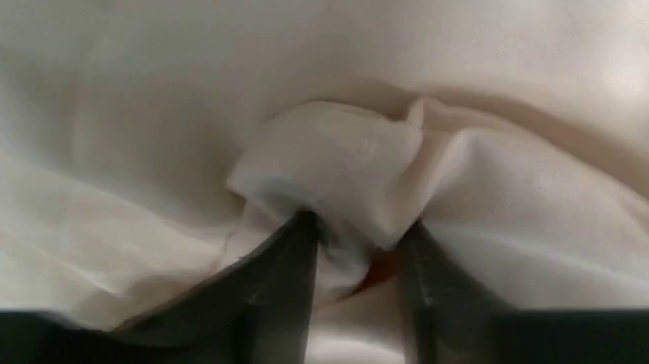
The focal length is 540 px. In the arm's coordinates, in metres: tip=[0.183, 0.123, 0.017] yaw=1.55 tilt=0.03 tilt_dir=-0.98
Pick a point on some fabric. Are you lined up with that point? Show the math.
Fabric: pixel (374, 31)
Spot straight below the gripper: (355, 226)
Offset right in the image ≈ 0.006 m
Offset up in the image ≈ 0.056 m
Image right, in the arm's axes = (cos(yaw), sin(yaw)) = (cos(1.55), sin(1.55)) = (0.021, 1.000)
Image up, in the arm's axes = (-sin(yaw), cos(yaw)) = (-1.000, 0.021)
Move = offset right * image right + offset up * image up = 0.006 * (0.021, 1.000) + 0.056 * (-1.000, 0.021) = (-0.056, 0.007) m
Target = tip + move = (0.183, 0.123) + (-0.056, 0.007) = (0.127, 0.130) m
Distance to move = sqrt((-0.056)^2 + 0.007^2) = 0.056 m
Lined up (within 0.02 m)? 0.056 >= 0.02, so no
